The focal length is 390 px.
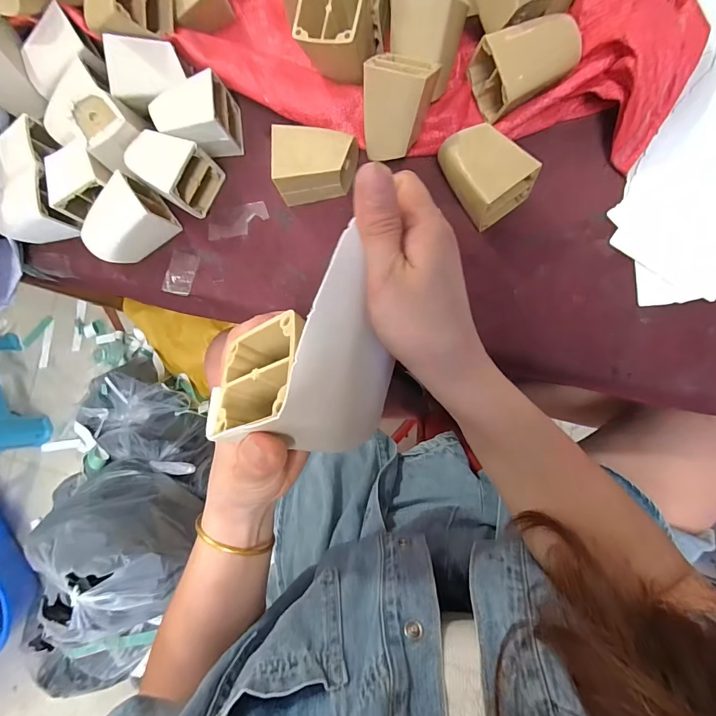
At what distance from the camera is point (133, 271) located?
433 millimetres

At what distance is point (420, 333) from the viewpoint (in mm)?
199

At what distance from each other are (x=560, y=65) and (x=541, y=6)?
0.172 ft

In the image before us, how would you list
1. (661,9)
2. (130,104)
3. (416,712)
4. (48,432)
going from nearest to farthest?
(416,712) → (661,9) → (130,104) → (48,432)

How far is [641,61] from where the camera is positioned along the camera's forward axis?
0.967 feet

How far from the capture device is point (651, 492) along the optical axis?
415 mm

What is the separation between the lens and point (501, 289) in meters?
0.369

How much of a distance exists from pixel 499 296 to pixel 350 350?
22.2cm

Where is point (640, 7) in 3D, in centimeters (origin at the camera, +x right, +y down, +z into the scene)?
(22.2, -27.5, 30.3)

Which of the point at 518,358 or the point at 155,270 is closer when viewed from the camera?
the point at 518,358

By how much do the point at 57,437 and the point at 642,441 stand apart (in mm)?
1511

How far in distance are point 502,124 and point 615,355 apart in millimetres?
233

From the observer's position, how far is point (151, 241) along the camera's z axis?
0.407 m

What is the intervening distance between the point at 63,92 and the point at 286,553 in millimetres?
544

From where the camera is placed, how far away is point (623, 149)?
341 mm

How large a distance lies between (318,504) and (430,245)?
0.333 meters

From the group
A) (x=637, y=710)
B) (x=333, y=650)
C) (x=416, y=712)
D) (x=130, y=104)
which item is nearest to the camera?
(x=637, y=710)

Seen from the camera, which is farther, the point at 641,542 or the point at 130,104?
the point at 130,104

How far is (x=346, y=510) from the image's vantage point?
0.412 meters

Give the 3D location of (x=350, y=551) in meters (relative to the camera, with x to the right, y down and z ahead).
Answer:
(-0.006, 0.156, 0.313)

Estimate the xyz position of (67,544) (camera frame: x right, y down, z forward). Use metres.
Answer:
(-0.530, 0.341, 0.712)

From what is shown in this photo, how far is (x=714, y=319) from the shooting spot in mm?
338

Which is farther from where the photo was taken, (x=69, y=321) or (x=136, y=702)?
(x=69, y=321)
